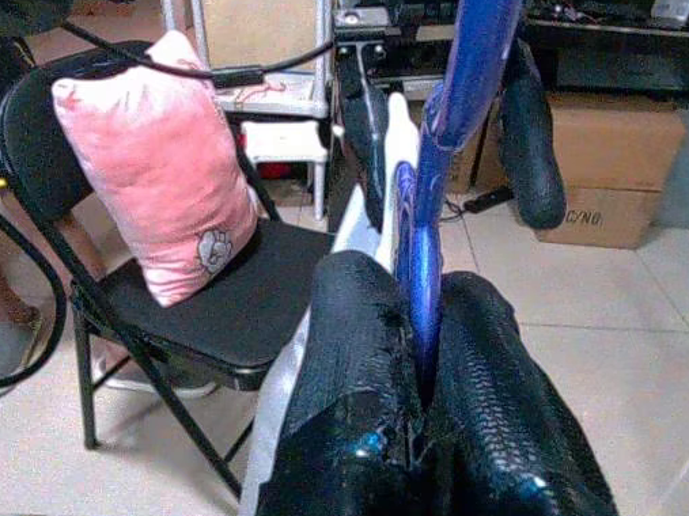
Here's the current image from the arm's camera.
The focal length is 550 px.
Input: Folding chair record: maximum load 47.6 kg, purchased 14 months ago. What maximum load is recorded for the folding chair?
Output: The folding chair's recorded maximum load is 47.6 kg.
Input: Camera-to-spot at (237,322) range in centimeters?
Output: 87
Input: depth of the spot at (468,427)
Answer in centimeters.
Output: 6
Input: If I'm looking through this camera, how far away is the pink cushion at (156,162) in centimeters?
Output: 83
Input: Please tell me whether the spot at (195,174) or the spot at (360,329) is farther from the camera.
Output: spot at (195,174)
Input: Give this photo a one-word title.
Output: Workspace
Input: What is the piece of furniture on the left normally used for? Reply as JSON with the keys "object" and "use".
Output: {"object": "folding chair", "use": "sitting on"}
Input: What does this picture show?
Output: A gripper with black textured fingers holds something shiny and blue in a tiled room, with a pink cushion on a black folding chair to the left and cardboard boxes behind.
